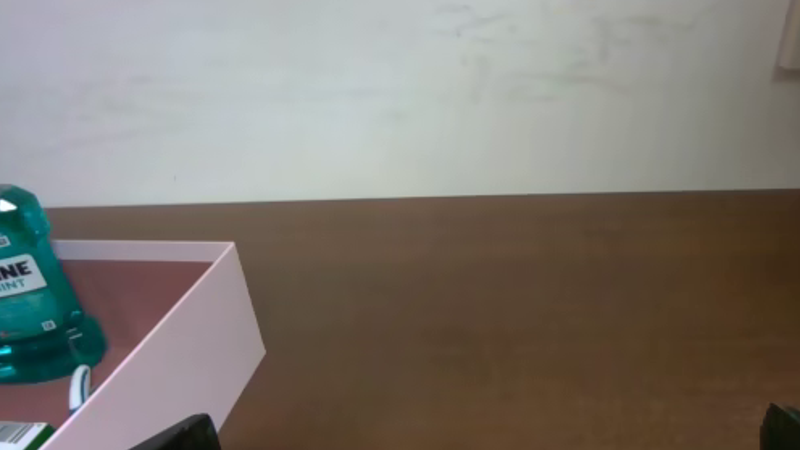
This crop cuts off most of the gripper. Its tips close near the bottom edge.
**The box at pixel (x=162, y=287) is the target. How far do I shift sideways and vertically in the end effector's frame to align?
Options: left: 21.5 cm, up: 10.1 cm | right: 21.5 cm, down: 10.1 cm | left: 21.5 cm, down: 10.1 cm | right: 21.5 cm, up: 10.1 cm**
left: 21.5 cm, down: 10.1 cm

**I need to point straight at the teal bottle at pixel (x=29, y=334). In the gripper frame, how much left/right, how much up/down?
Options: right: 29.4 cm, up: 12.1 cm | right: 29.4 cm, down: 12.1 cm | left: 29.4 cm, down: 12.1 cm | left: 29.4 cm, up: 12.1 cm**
left: 29.4 cm, down: 12.1 cm

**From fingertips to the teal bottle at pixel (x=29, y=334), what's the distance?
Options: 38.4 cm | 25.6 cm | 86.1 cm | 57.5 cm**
38.4 cm

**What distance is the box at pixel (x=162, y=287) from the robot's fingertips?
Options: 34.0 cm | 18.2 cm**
34.0 cm

